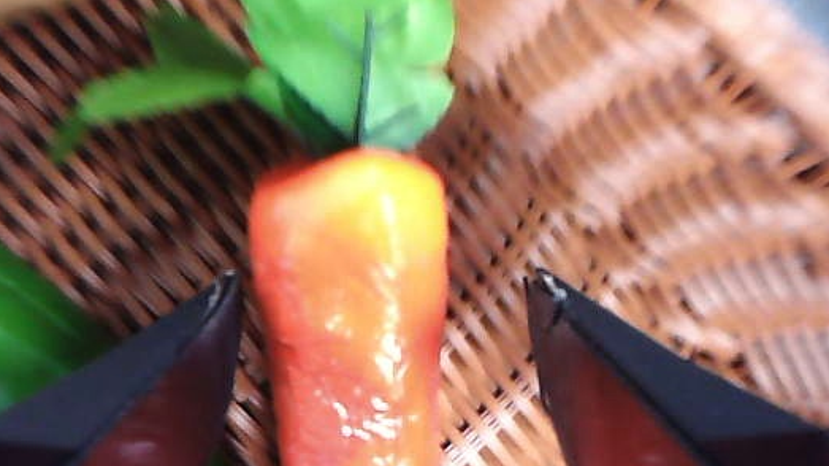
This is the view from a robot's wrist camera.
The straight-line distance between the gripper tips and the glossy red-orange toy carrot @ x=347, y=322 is one centimetre.
